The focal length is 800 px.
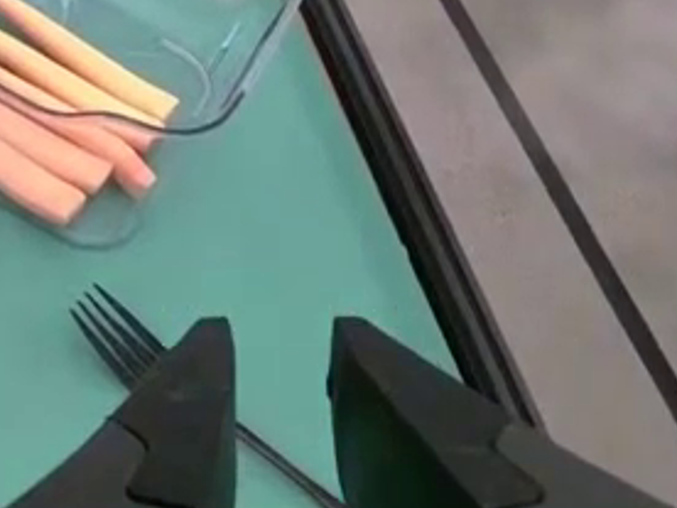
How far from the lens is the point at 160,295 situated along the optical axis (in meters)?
0.354

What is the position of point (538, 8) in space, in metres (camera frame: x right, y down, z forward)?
(0.547, -0.689, 2.336)

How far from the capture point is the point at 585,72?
2275 millimetres

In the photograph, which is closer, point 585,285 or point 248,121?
point 248,121

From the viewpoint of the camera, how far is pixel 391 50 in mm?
1931

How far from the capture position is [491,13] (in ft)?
7.264

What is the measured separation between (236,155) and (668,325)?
1.659 m

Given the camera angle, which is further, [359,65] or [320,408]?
[359,65]

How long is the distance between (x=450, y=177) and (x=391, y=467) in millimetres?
1735

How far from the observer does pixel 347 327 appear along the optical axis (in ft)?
0.344

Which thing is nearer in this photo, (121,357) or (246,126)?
(121,357)

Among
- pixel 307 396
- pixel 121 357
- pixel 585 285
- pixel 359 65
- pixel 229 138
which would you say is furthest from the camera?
pixel 585 285

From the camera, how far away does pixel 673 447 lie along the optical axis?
1.690 meters

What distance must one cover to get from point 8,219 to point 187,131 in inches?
4.07

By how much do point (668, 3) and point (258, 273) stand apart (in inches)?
104.91

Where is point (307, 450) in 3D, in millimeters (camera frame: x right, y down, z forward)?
(-15, 86, 352)

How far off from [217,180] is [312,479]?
15.3 centimetres

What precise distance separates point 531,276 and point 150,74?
4.704ft

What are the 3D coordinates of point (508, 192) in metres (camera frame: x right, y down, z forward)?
(0.369, -0.138, 1.862)

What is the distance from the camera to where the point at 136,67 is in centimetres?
41.1

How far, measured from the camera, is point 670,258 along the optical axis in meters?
2.004

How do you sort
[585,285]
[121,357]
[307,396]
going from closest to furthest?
[121,357]
[307,396]
[585,285]

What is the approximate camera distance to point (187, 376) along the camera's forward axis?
0.085 meters
